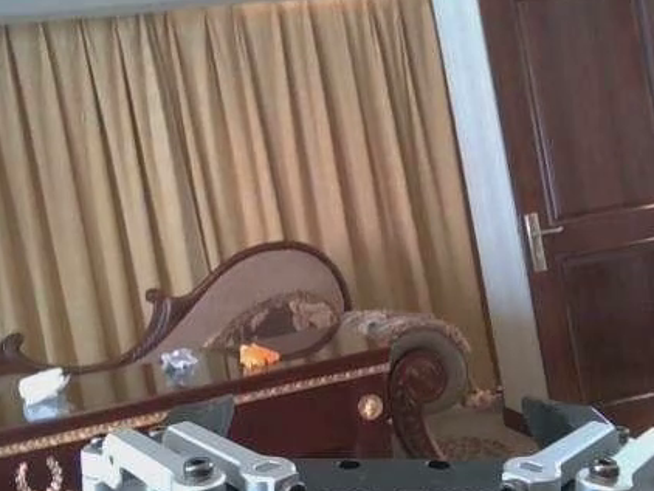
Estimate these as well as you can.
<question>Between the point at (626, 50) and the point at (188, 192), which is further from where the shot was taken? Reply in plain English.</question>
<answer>Of the two, the point at (188, 192) and the point at (626, 50), the farther is the point at (188, 192).</answer>
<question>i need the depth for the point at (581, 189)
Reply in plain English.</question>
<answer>The depth of the point at (581, 189) is 2.45 m.</answer>
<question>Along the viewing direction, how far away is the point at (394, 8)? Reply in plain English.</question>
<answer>The photo places the point at (394, 8) at a depth of 3.41 m.</answer>
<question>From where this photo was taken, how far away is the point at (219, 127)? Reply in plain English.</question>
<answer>The point at (219, 127) is at a depth of 3.20 m.</answer>
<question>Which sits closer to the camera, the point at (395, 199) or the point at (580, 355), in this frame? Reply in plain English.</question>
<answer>In this photo, of the point at (395, 199) and the point at (580, 355), the one closer to the camera is the point at (580, 355).</answer>
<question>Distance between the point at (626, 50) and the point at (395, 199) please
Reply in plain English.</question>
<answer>The real-world distance between the point at (626, 50) and the point at (395, 199) is approximately 1.32 m.</answer>
